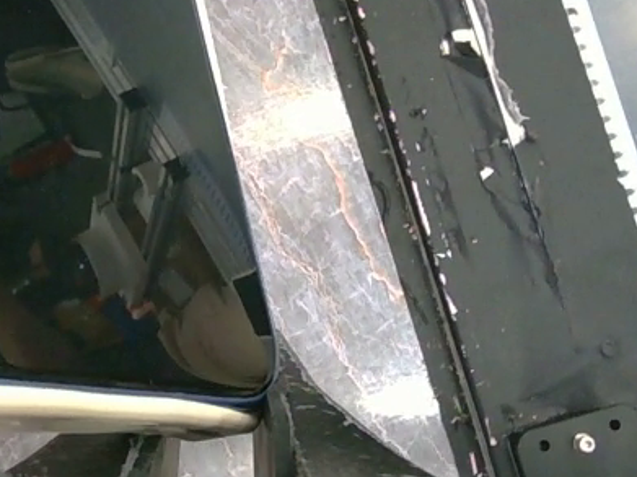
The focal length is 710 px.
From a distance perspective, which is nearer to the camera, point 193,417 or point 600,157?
point 193,417

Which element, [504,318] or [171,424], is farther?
[504,318]

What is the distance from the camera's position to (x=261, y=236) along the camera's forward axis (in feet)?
1.309

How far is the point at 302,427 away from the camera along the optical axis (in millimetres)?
93

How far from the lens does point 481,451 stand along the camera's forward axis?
1.324 feet

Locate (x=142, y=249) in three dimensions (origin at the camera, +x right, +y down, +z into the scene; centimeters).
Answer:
(-2.6, 0.2, 10.1)

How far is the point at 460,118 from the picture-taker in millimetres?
416

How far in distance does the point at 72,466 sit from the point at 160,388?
2.6cm

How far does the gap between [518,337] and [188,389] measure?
33.5 cm

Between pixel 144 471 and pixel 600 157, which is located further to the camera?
pixel 600 157

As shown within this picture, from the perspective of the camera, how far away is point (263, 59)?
40.8 cm

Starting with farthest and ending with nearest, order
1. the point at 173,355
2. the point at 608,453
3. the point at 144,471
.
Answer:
the point at 608,453, the point at 173,355, the point at 144,471

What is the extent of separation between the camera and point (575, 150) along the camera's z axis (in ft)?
1.379

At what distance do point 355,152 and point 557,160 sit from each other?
11.4 cm

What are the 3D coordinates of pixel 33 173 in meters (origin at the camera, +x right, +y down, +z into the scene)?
(-0.038, -0.009, 0.091)

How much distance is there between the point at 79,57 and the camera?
10.2cm

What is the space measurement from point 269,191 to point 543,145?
0.515ft

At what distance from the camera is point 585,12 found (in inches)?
16.89

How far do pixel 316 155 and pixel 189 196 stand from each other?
11.76 inches

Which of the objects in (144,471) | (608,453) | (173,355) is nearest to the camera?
(144,471)

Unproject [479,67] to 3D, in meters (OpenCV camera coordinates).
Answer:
(0.090, -0.098, 0.420)

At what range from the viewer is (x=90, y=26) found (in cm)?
10.5

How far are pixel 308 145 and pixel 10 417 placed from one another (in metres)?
0.339
